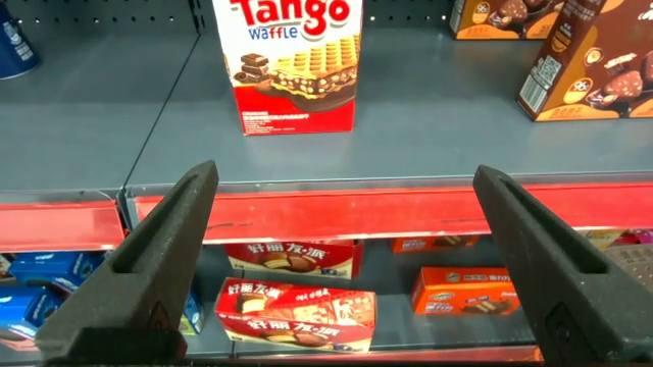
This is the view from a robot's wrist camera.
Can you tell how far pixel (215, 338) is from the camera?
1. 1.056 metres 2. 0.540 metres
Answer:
2
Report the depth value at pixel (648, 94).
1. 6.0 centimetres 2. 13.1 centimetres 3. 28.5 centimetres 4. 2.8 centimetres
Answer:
3
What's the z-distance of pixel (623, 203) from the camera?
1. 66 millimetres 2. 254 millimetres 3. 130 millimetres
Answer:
2
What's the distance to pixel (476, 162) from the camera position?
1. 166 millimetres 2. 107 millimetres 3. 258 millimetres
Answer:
3
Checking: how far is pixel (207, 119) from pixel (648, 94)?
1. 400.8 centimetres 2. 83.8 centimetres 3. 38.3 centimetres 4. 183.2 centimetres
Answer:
3
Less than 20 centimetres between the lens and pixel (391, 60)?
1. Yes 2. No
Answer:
2
